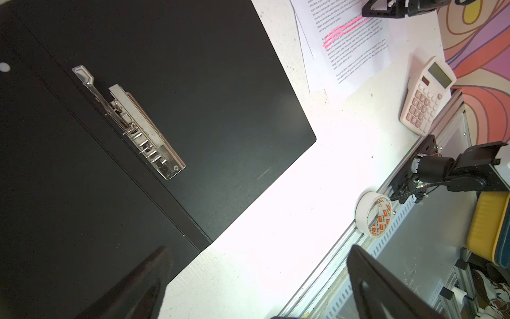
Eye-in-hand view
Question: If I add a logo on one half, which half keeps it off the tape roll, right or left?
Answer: Left

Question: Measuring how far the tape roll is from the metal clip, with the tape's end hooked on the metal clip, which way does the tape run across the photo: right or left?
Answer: Right

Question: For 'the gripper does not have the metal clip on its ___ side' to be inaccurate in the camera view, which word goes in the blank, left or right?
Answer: Left

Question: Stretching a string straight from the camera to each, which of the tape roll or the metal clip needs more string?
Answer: The tape roll

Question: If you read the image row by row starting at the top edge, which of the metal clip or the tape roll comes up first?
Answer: The metal clip

